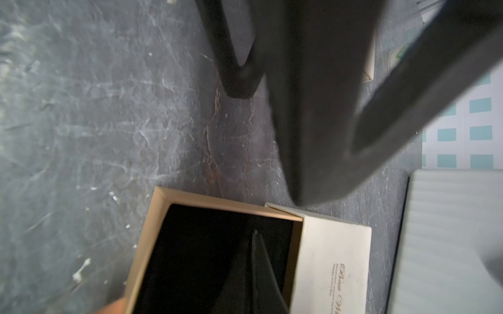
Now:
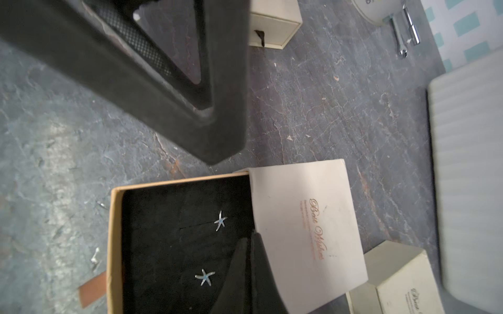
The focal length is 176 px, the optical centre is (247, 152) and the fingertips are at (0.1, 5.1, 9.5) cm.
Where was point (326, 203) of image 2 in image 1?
[350, 271]
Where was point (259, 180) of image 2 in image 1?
[308, 232]
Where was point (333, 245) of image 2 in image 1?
out of view
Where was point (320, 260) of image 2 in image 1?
out of view
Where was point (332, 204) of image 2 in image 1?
[354, 273]
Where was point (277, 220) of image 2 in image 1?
[313, 281]
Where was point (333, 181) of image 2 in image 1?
[360, 249]
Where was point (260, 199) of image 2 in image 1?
[305, 253]
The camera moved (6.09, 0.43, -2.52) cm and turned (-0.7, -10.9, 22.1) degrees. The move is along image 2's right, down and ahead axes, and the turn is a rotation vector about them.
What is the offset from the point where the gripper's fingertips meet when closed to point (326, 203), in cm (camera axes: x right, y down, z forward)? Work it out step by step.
In image 1: (350, 271)
Lens distortion: small
Corrected for the turn = (350, 271) rotated by (0.7, 10.9, -22.1) degrees = (446, 226)
Disparity in x = 446 − 326 = 120 px
Pixels from centre = 446 − 247 = 199 px
Depth = (focal length × move right − pixels from centre × move ahead) ÷ disparity = (176 × 6.09 − 199 × (-2.52)) ÷ 120 = (1071.84 − (-501.48)) ÷ 120 = 1573.32 ÷ 120 = 13.1 cm
Right of the camera ≈ 5.9 cm
Down from the camera ≈ 3.5 cm
Offset = (right, down, depth) − fingertips = (5.9, 3.5, 13.1) − (0.1, 5.1, 9.5) = (5.8, -1.6, 3.6) cm
Between the fingers? no
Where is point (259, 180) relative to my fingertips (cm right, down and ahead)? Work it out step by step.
In image 1: (308, 232)
Lens distortion: small
Corrected for the turn = (308, 232) rotated by (0.7, 10.9, -22.1) degrees = (377, 199)
Disparity in x = 377 − 259 = 118 px
Pixels from centre = 377 − 247 = 130 px
Depth = (focal length × move right − pixels from centre × move ahead) ÷ disparity = (176 × 6.09 − 130 × (-2.52)) ÷ 118 = (1071.84 − (-327.6)) ÷ 118 = 1399.44 ÷ 118 = 11.9 cm
Right of the camera = (x − centre x) × depth ÷ focal length = (259 − 247) × 11.9 ÷ 176 = 0.8 cm
Down from the camera = (y − centre y) × depth ÷ focal length = (180 − 152) × 11.9 ÷ 176 = 1.9 cm
Offset = (right, down, depth) − fingertips = (0.8, 1.9, 11.9) − (0.1, 5.1, 9.5) = (0.7, -3.2, 2.4) cm
Between the fingers? no
